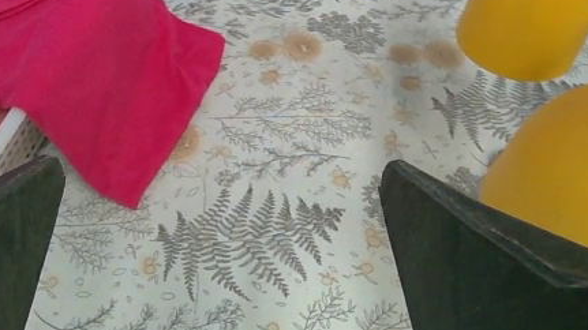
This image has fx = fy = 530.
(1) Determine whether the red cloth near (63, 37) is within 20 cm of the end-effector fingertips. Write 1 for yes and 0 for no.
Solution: 0
